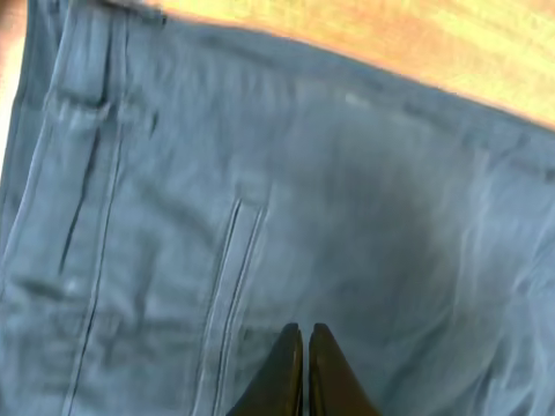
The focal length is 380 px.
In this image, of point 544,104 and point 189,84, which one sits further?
point 544,104

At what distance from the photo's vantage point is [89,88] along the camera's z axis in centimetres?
15.5

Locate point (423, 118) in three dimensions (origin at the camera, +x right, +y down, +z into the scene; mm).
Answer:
(91, -56, 227)

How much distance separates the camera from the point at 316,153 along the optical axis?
0.660 feet

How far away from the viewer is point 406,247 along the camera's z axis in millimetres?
228

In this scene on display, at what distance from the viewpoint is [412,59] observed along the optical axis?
22.7 centimetres

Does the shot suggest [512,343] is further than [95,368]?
Yes

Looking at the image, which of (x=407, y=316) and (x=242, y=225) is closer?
(x=242, y=225)

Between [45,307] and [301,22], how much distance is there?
185mm

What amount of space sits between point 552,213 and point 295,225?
8.81 inches

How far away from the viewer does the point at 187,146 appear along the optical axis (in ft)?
0.59

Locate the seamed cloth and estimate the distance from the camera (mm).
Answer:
(401, 208), 222 mm

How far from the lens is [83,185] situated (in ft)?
0.54

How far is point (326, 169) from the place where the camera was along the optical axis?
8.01 inches

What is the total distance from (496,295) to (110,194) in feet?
0.88

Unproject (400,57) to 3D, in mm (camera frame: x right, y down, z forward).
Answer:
(76, -93, 224)

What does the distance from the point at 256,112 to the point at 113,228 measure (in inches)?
3.38

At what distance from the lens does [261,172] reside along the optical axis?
0.19m
